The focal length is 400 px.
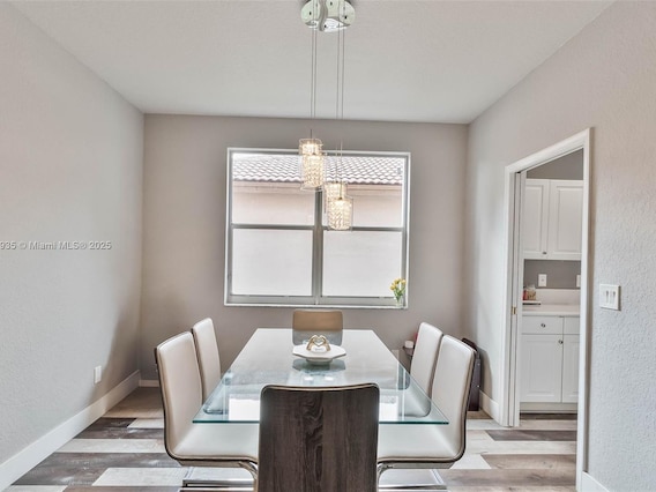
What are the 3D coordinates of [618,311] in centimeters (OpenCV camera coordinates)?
(144, 32, 198)

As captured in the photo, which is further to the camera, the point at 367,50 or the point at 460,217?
the point at 460,217

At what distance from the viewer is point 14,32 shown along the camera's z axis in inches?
88.2

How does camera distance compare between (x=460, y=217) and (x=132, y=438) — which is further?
(x=460, y=217)

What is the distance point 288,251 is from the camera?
13.4 feet

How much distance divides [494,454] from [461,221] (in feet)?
7.11

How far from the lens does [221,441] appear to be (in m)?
1.86

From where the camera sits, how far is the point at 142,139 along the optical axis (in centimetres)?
393

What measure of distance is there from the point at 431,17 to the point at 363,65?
2.17 ft

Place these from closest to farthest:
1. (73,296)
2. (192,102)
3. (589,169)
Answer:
(589,169), (73,296), (192,102)

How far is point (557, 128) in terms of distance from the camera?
8.31ft

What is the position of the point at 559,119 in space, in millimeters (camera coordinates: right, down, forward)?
(1459, -797, 2506)

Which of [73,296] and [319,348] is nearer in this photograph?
[319,348]

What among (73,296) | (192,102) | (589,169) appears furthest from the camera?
(192,102)

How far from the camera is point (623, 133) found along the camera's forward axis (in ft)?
6.47

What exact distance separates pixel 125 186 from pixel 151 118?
0.81 metres

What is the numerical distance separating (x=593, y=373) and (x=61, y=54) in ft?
12.4

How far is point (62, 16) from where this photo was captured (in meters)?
2.31

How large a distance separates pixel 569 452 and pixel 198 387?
8.24 ft

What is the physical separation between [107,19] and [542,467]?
3785mm

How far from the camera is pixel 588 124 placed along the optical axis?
7.33 ft

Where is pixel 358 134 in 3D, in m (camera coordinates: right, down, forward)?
(0.31, -1.12, 4.01)

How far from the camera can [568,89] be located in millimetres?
2416
